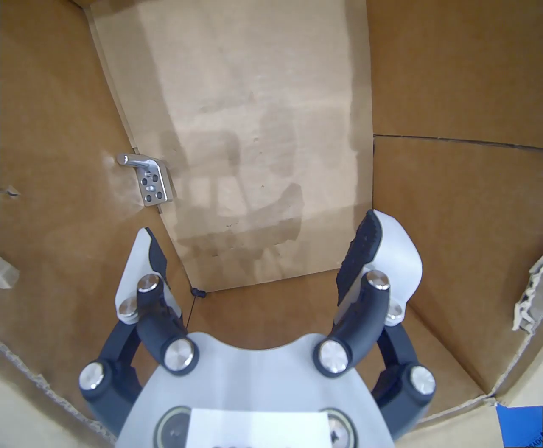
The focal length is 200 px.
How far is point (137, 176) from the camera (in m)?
0.175
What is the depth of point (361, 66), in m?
0.162
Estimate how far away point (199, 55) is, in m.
0.154
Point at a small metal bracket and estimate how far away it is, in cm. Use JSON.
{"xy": [151, 172], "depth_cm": 17.4}
